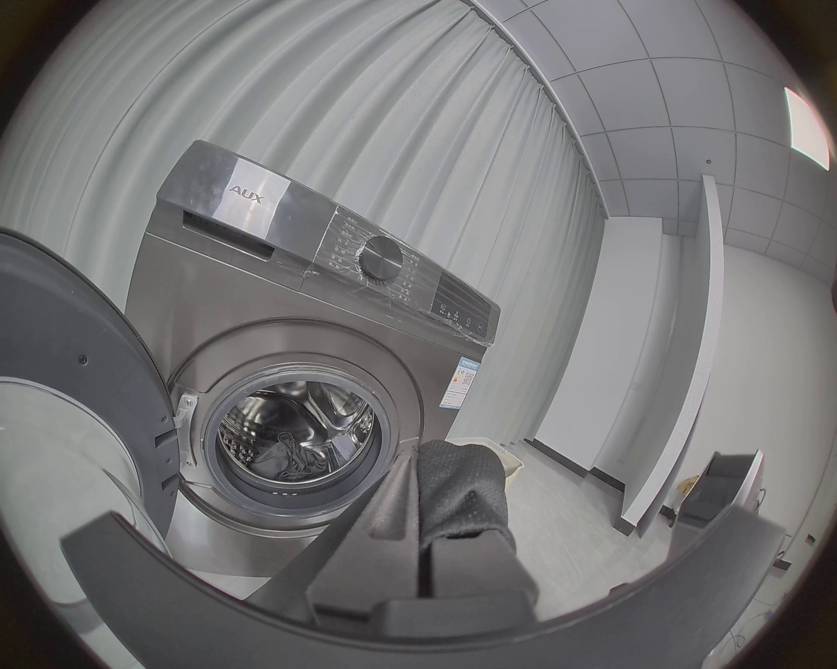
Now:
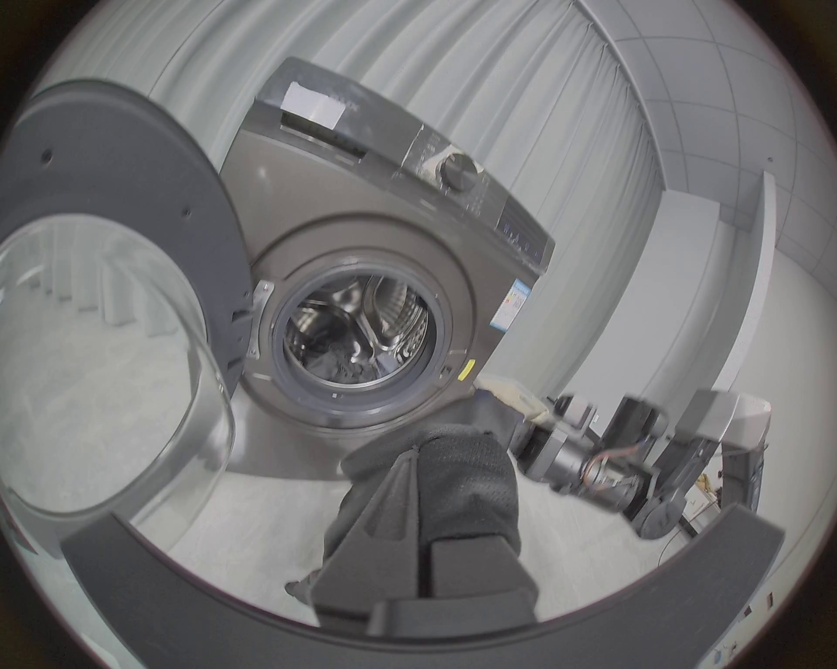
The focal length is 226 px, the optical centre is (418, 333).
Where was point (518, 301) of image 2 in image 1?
[468, 377]
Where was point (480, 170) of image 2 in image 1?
[406, 251]
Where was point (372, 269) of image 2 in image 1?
[300, 374]
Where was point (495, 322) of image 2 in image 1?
[444, 403]
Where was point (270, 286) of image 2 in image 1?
[193, 399]
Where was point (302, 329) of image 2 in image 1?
[250, 417]
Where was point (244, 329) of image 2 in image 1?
[170, 451]
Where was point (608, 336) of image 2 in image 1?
[573, 368]
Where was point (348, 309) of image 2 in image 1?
[294, 393]
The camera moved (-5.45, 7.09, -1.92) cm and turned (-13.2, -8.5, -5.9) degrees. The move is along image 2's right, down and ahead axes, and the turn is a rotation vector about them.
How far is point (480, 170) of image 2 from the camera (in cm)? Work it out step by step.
In image 1: (406, 251)
Lens distortion: too large to triangulate
Depth by eye ≈ 30.9 cm
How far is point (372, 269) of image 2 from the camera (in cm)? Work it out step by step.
In image 1: (300, 374)
Lens distortion: too large to triangulate
Depth by eye ≈ 33.2 cm
